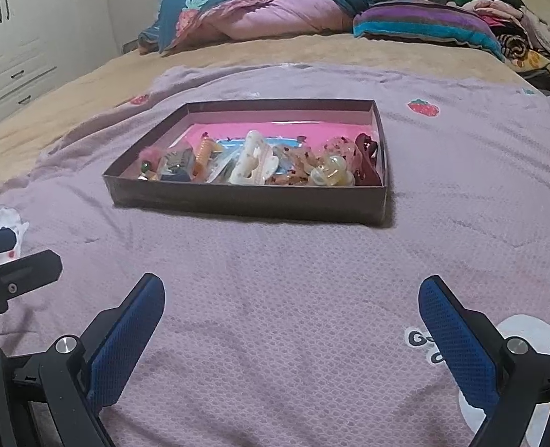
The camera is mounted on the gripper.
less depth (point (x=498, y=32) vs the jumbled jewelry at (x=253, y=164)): The jumbled jewelry at (x=253, y=164).
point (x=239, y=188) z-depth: 278 mm.
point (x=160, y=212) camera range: 313 mm.
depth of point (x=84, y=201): 342 mm.
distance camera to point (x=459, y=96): 492 mm.
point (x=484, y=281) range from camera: 202 mm.
